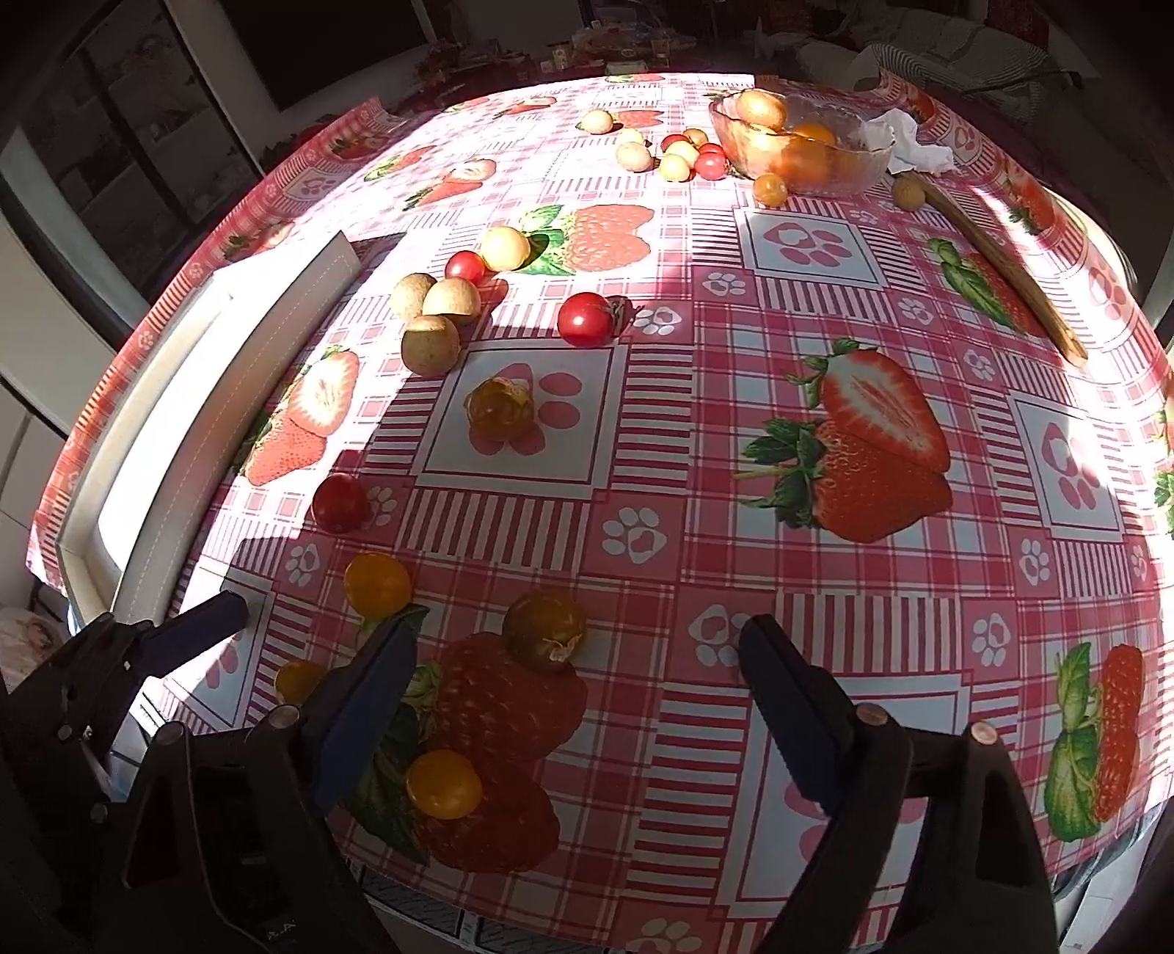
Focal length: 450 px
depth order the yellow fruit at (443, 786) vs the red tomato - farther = the red tomato
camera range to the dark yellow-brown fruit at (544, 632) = 10.9 cm
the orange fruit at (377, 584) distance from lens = 12.7 cm
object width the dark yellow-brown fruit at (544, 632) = 2.0 cm
